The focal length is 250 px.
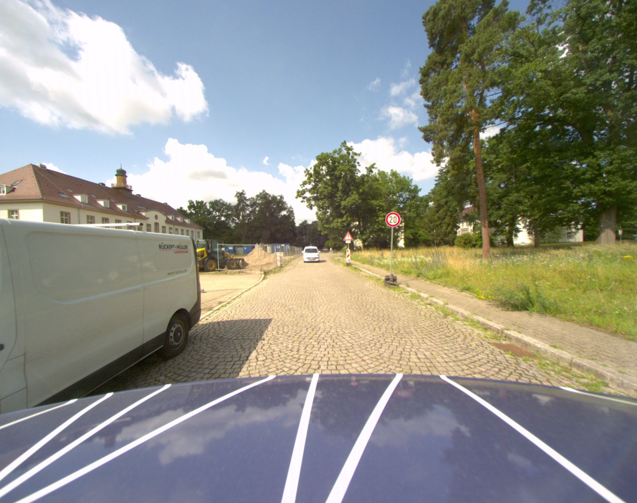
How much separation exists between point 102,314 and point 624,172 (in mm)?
34021

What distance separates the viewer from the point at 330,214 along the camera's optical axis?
44986mm

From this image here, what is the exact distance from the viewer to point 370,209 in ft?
146

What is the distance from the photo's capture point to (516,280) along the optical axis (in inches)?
360

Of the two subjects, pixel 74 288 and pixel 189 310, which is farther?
pixel 189 310

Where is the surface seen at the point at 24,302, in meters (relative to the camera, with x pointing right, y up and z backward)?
(-2.26, -0.39, -1.89)

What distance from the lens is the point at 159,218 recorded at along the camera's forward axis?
60.6 m

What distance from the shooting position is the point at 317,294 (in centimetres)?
958

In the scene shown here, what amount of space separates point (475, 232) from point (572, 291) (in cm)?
4778

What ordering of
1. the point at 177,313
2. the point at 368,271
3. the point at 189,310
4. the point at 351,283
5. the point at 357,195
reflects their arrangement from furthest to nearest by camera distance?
the point at 357,195 → the point at 368,271 → the point at 351,283 → the point at 189,310 → the point at 177,313

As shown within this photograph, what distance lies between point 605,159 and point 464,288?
24.1 metres

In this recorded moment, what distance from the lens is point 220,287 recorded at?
11483 millimetres

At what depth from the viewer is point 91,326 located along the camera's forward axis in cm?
239

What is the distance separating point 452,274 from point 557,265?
19.5 ft

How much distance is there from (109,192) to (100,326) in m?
67.9

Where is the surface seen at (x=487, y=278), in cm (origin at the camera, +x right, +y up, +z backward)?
(676, -108, -992)

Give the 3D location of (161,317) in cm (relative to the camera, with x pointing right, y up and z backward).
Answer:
(-221, -93, -348)

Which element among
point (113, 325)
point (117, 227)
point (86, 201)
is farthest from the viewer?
point (117, 227)

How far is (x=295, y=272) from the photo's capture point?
1800 cm

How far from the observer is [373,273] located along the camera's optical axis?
51.5 ft

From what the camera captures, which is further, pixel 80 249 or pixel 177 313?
pixel 177 313

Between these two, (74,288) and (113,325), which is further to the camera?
(113,325)

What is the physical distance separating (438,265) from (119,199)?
65646 millimetres
